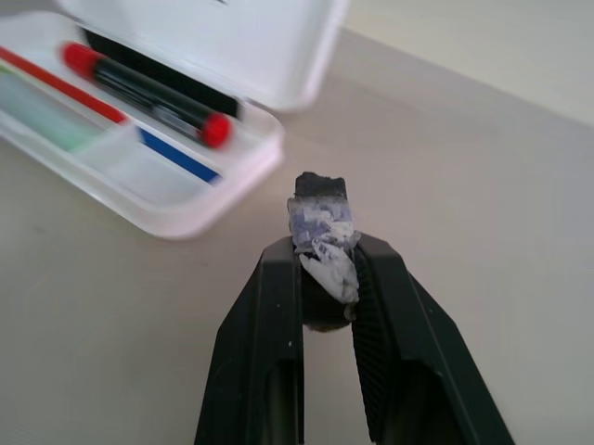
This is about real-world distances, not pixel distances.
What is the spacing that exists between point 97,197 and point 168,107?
0.064 metres

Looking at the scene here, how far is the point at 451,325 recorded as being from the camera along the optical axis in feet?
0.214

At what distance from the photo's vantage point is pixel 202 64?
211 millimetres

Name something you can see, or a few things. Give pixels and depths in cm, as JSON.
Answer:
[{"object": "small dark marker", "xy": [321, 222], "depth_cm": 8.8}]

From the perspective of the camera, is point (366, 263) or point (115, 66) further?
point (115, 66)

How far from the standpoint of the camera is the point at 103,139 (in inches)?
6.80

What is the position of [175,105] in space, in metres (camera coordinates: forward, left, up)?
(0.194, 0.063, 0.064)

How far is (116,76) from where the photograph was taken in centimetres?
20.8

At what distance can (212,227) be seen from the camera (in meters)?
0.157

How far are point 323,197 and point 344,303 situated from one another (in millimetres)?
32

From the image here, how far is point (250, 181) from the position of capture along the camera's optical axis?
176 mm

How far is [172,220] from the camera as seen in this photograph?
147mm

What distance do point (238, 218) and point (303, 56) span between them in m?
0.086

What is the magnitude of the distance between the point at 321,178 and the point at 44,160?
0.150m

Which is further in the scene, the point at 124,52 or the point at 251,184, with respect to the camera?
the point at 124,52

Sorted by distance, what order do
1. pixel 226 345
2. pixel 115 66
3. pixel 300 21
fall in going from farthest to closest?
pixel 115 66
pixel 300 21
pixel 226 345

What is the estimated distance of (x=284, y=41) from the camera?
181mm

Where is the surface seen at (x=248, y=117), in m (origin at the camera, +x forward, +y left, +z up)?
(0.198, 0.024, 0.058)
